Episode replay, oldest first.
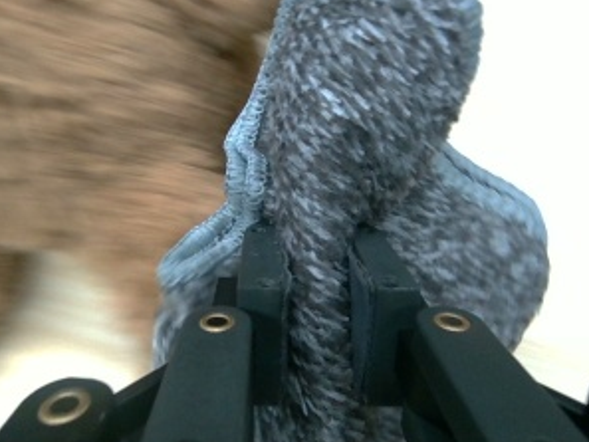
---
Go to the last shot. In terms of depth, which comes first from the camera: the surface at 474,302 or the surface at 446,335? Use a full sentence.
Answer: When the surface at 474,302 and the surface at 446,335 are compared by distance to the camera, the closer is the surface at 446,335.
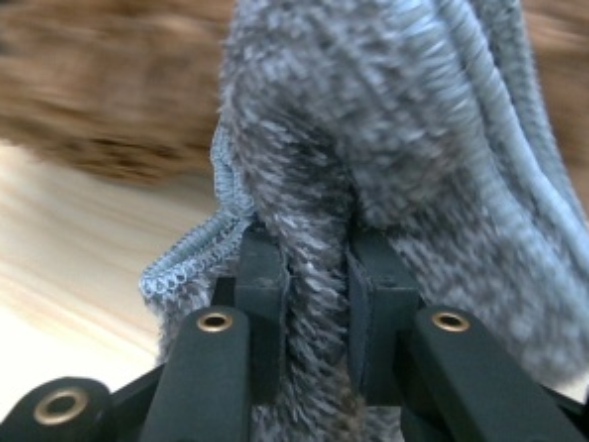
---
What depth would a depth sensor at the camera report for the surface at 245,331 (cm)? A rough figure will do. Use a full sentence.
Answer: From where the picture was taken, the surface at 245,331 is about 7 centimetres away.
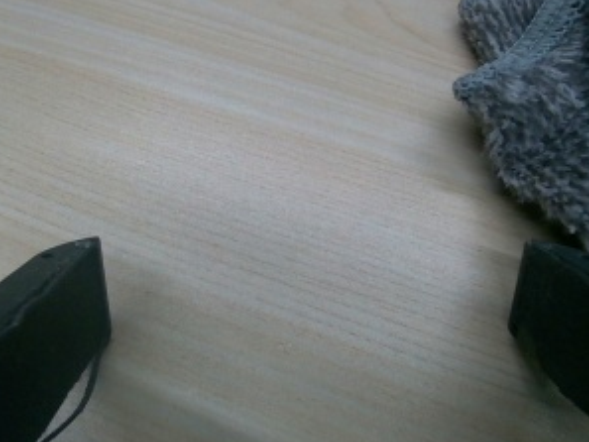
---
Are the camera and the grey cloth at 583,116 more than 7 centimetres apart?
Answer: Yes.
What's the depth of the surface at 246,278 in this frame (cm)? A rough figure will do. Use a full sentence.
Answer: Judging by eye, the surface at 246,278 is 10 centimetres from the camera.
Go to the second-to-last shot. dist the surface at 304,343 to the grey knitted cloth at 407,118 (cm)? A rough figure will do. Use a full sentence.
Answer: Between the surface at 304,343 and the grey knitted cloth at 407,118, the distance is 5 centimetres.
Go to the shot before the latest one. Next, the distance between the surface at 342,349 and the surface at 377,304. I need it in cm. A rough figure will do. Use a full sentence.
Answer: The distance of the surface at 342,349 from the surface at 377,304 is about 2 centimetres.
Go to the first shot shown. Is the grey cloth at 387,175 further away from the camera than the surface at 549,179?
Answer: No.
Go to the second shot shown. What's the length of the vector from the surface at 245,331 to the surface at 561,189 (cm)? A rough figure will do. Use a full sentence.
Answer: The 3D distance between the surface at 245,331 and the surface at 561,189 comes to 7 centimetres.
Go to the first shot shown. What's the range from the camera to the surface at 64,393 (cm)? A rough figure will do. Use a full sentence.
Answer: The camera is separated from the surface at 64,393 by 6 centimetres.
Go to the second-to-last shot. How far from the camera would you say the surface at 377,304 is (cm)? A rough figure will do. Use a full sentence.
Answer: Looking through the camera, the surface at 377,304 is about 7 centimetres away.
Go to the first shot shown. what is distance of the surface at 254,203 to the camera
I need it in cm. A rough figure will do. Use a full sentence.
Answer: The surface at 254,203 lies at roughly 9 centimetres from the camera.
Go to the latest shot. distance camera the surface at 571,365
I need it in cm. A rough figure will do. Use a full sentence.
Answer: The surface at 571,365 has a depth from the camera of 7 centimetres.
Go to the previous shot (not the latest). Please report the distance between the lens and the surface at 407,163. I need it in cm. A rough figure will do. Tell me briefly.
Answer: The surface at 407,163 is at a depth of 8 centimetres.
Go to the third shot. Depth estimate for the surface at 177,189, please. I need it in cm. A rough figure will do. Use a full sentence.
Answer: Measured from the camera, the surface at 177,189 is 11 centimetres away.
